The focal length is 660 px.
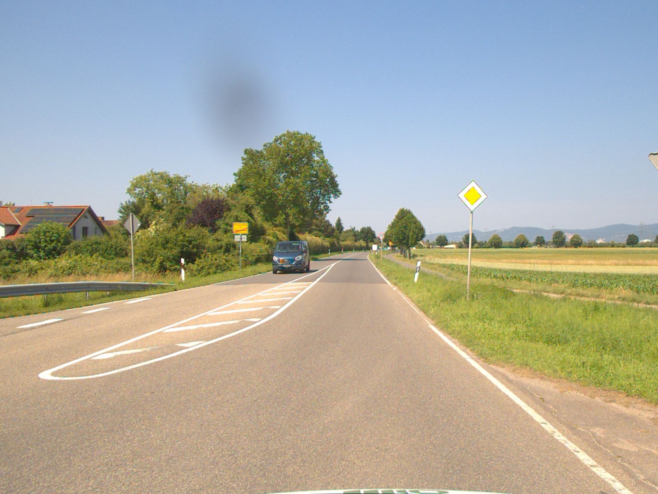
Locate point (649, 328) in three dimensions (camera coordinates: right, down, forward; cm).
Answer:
(659, 160, 1335)

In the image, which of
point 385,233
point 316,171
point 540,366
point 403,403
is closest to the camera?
point 403,403

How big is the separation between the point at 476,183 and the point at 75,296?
12.5 metres

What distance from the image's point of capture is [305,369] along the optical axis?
27.2 ft

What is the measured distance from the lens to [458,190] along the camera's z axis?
1726cm

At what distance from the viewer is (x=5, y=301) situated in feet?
60.2

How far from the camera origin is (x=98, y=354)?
997 centimetres

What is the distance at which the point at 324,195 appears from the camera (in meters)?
79.0

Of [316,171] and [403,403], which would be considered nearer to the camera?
[403,403]

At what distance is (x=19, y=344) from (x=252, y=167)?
66462 mm

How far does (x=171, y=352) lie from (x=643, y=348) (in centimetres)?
736

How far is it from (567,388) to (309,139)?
7240 centimetres

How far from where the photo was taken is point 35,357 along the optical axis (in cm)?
992

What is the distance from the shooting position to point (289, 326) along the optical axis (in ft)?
42.5

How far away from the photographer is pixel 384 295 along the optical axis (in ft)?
70.4

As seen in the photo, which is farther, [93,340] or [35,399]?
[93,340]

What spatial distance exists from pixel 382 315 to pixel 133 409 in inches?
371

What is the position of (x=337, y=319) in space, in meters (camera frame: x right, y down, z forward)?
(0.18, 1.48, 14.23)

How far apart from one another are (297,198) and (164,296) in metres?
54.8

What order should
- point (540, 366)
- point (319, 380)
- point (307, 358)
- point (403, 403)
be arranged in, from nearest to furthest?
point (403, 403), point (319, 380), point (540, 366), point (307, 358)

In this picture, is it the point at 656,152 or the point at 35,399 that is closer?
the point at 35,399

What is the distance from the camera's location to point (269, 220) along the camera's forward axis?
77703 mm

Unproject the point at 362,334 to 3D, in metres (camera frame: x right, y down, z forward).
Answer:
(0.62, 1.49, 11.98)
